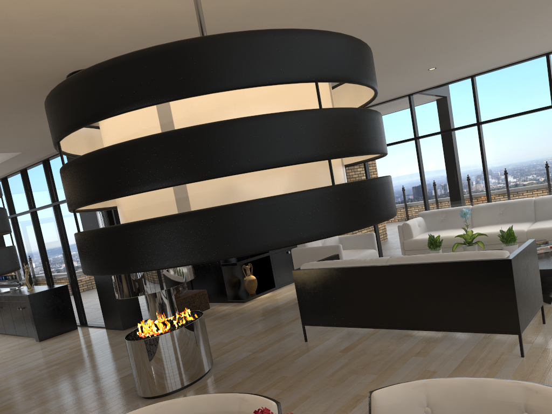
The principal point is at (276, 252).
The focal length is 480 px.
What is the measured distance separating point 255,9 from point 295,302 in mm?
4257

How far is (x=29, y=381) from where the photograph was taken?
523 centimetres

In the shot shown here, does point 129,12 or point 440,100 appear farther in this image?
point 440,100

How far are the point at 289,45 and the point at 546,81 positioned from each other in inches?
286

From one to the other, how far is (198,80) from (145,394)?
388 cm

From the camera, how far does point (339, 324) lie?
14.8 ft

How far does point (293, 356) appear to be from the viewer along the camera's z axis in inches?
176

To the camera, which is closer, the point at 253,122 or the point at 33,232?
the point at 253,122

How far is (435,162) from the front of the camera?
7.65m

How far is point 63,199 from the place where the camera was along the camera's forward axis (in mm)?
7457

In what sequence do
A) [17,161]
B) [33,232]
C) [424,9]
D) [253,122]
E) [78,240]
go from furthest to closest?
[33,232]
[17,161]
[424,9]
[78,240]
[253,122]

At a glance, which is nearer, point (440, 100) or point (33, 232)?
point (440, 100)

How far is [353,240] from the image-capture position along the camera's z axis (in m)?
7.10

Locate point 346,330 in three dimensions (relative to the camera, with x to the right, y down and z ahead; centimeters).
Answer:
(74, 81, 496)

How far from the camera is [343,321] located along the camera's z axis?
14.7 feet

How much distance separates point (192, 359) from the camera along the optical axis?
4.20 meters

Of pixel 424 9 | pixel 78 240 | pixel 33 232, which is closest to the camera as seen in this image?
pixel 78 240

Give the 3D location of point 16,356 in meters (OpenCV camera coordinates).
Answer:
(-3.55, 1.43, 6.52)

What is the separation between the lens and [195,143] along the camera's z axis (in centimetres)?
56

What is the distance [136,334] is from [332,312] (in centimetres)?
180

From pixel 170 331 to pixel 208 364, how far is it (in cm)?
57

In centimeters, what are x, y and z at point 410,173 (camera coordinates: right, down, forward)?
(225, -133, 796)

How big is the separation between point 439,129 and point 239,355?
4.99 meters
